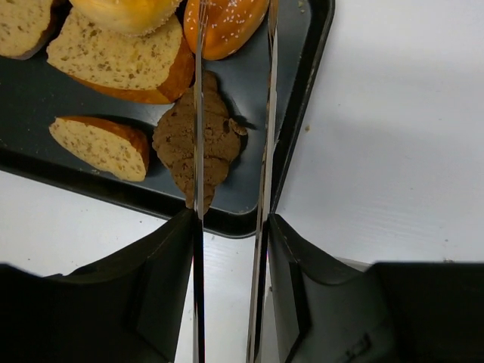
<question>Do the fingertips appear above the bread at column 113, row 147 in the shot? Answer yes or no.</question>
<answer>no</answer>
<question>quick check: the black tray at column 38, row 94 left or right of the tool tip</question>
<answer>left</answer>
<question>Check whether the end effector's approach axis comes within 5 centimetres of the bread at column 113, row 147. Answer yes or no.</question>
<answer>no</answer>
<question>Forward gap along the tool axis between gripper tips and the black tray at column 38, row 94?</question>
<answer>17.8 centimetres</answer>
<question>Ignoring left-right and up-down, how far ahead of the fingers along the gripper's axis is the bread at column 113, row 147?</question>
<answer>11.1 centimetres</answer>
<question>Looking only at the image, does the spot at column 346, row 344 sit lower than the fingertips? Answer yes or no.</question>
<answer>yes</answer>
